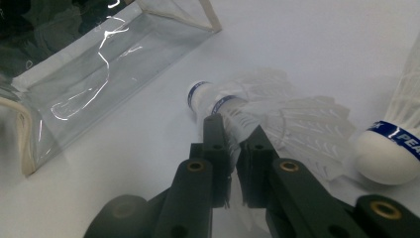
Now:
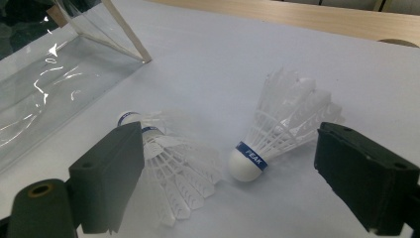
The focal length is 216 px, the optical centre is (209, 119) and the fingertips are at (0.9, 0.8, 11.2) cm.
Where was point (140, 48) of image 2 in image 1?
[210, 13]
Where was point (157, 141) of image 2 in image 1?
[243, 111]
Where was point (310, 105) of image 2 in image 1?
out of view
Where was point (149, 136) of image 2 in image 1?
[230, 107]
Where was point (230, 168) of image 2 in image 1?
[360, 160]
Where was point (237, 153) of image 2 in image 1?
[376, 138]
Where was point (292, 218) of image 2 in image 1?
out of view
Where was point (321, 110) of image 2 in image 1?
out of view
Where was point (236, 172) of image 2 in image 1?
[373, 167]
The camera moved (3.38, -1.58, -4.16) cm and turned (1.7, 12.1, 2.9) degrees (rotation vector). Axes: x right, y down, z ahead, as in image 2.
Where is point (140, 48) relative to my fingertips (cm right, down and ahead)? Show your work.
Same point in image 1: (210, 13)
Lens distortion: small
With the camera's turn undone = (210, 13) rotated by (-1.7, -12.1, -2.9) degrees = (159, 20)
Shift in y = 20 - 48 = -28 px
Pixels from centre = 20 - 119 = -99 px
Depth = (focal length * move down - pixels from centre * move ahead) / shift = (216 * (-1.58) - (-99) * (-4.16)) / (-28) = (-341.28 - 411.84) / (-28) = -753.12 / (-28) = 26.9 cm
Right of the camera = (x - centre x) * depth / focal length = (140 - 209) * 26.9 / 216 = -8.6 cm
Down from the camera = (y - centre y) * depth / focal length = (48 - 119) * 26.9 / 216 = -8.8 cm
From the fingertips = (right, down, depth) - fingertips = (-8.6, -8.8, 26.9) - (0.9, 0.8, 11.2) = (-9.5, -9.6, 15.7) cm
Would the fingertips close on that exact spot? no
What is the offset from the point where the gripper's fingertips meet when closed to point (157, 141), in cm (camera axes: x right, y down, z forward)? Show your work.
Same point in image 1: (243, 111)
Lens distortion: small
With the camera's turn undone = (243, 111) rotated by (-1.7, -12.1, -2.9) degrees = (197, 117)
Shift in x = 197 - 157 = 40 px
Pixels from centre = 197 - 209 = -12 px
Depth = (focal length * move right - pixels from centre * move ahead) / shift = (216 * 3.38 - (-12) * (-4.16)) / 40 = (730.08 - 49.92) / 40 = 680.16 / 40 = 17.0 cm
Right of the camera = (x - centre x) * depth / focal length = (157 - 209) * 17.0 / 216 = -4.1 cm
Down from the camera = (y - centre y) * depth / focal length = (141 - 119) * 17.0 / 216 = 1.7 cm
From the fingertips = (right, down, depth) - fingertips = (-4.1, 1.7, 17.0) - (0.9, 0.8, 11.2) = (-5.0, 0.9, 5.8) cm
Would the fingertips close on that exact spot? no
